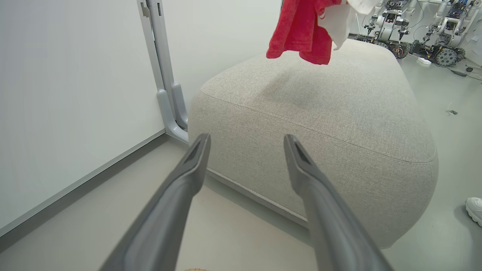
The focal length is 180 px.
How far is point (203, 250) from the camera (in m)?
0.464
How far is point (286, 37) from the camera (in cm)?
35.7
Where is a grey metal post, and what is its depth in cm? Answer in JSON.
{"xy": [167, 86], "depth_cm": 67.4}
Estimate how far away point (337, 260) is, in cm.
5.8
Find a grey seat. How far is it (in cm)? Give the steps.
Location: (320, 105)
Endpoints: (196, 92), (438, 164)
Size in the image = sqrt((438 - 196)**2 + (164 - 92)**2) = 252 px
Real size ~ 50.7 cm
Distance from the camera = focal length * real size / size in the image = 180 * 50.7 / 252 = 36.2 cm
